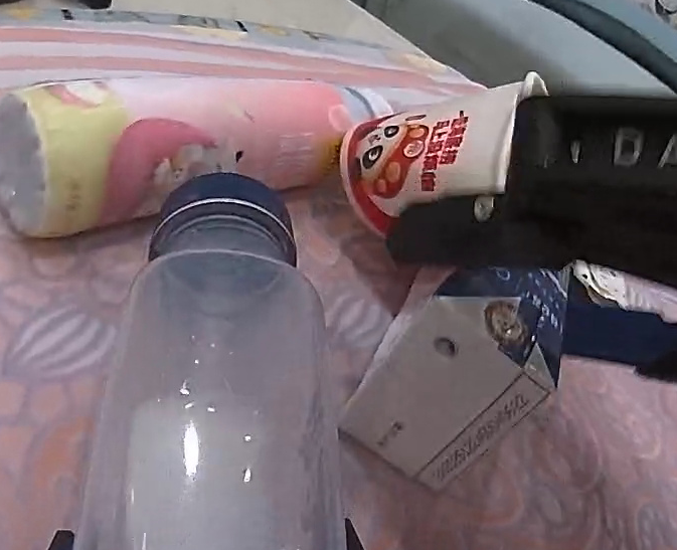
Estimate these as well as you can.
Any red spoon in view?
No
